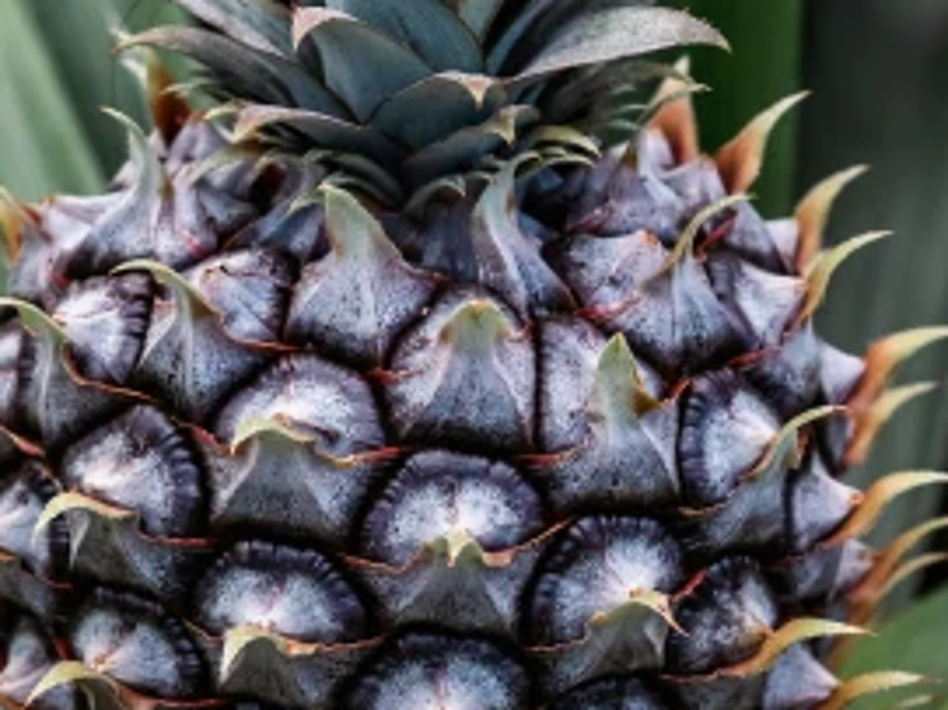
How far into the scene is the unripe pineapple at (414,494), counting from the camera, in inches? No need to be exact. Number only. 17
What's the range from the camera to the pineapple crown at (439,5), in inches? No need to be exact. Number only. 18
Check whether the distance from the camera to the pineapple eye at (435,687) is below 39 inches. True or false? true
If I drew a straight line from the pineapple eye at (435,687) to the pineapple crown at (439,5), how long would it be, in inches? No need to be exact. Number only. 3
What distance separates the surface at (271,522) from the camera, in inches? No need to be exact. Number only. 17
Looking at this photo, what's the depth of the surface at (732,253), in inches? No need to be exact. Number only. 18
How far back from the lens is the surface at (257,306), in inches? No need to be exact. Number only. 18
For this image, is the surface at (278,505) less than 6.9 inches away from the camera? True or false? false
